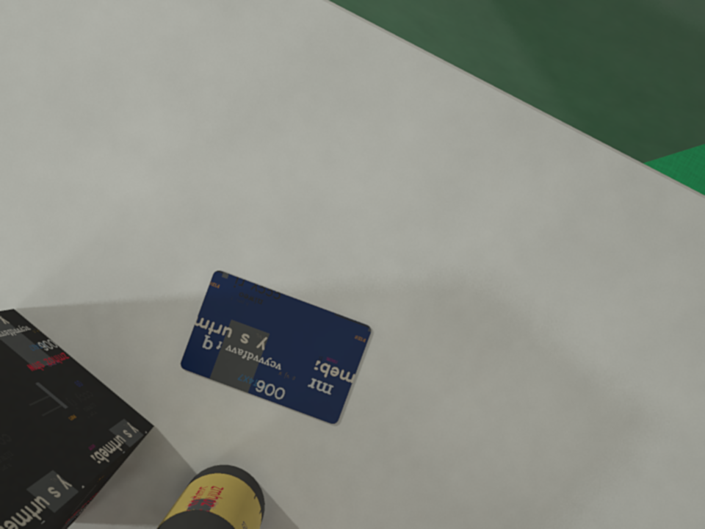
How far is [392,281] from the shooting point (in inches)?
14.16

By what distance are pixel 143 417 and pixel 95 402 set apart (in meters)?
0.032

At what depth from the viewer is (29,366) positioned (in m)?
0.317

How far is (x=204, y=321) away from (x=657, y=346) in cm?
23.2

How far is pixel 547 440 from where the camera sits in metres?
0.361

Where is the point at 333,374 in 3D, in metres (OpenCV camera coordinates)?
(-0.010, 0.056, 0.359)

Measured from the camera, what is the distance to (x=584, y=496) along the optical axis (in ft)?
1.185

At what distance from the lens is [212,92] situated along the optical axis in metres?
0.358

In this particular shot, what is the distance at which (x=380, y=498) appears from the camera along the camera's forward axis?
14.22 inches

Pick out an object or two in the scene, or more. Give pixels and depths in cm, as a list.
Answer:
- card (275, 347): 35.9 cm

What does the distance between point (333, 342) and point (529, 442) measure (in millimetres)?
113

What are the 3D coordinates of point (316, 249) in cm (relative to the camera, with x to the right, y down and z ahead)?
(-1.8, -0.8, 35.9)

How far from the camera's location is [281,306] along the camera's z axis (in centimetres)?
35.9

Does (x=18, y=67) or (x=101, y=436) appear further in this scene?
(x=18, y=67)

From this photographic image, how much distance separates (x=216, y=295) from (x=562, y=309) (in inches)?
6.96

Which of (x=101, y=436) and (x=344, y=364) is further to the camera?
(x=344, y=364)

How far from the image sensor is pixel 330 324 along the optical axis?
14.13 inches
